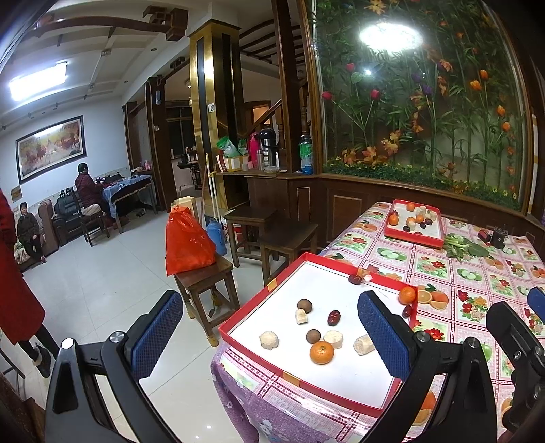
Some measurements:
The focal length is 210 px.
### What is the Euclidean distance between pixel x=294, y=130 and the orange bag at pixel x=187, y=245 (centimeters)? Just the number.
126.8

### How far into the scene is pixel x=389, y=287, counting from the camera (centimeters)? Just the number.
35.9

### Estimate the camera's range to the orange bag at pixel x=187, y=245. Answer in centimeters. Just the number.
92.6

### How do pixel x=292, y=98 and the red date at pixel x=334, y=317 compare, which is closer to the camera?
red date at pixel x=334, y=317

